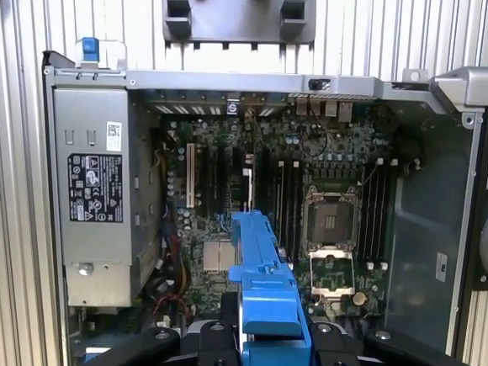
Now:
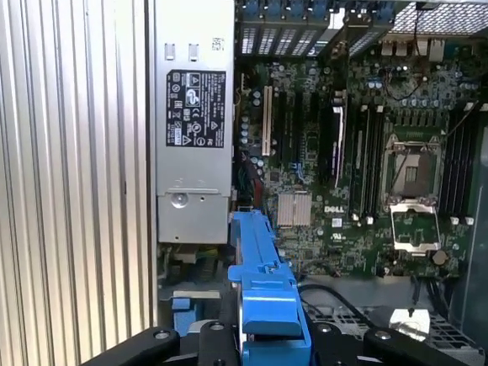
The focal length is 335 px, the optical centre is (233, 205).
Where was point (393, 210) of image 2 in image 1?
[312, 256]
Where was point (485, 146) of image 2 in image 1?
[398, 196]
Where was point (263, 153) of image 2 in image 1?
[188, 205]
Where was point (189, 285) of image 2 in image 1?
[107, 338]
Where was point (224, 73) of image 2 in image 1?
[120, 156]
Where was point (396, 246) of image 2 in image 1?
[313, 291]
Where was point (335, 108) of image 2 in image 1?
[244, 170]
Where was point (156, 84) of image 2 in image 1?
[58, 166]
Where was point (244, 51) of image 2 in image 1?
[166, 112]
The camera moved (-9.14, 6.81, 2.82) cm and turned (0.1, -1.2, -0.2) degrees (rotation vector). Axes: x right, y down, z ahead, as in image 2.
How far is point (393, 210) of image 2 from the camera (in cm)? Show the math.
In image 1: (312, 256)
Lens distortion: small
Without the rotation = (312, 256) rotated by (-0.1, 1.2, 0.2) degrees = (319, 257)
Disparity in x = 319 - 393 = -74 px
Pixels from centre = 319 - 233 = 86 px
Depth = (focal length * move right - pixels from centre * move ahead) / disparity = (335 * (-9.14) - 86 * 2.82) / (-74) = (-3061.9 - 242.52) / (-74) = -3304.42 / (-74) = 44.7 cm
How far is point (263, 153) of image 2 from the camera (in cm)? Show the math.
In image 1: (188, 205)
Lens distortion: small
Without the rotation = (188, 205) rotated by (-0.1, 1.2, 0.2) degrees = (195, 205)
Disparity in x = 195 - 263 = -68 px
Pixels from centre = 195 - 233 = -38 px
Depth = (focal length * move right - pixels from centre * move ahead) / disparity = (335 * (-9.14) - (-38) * 2.82) / (-68) = (-3061.9 - (-107.16)) / (-68) = -2954.74 / (-68) = 43.5 cm
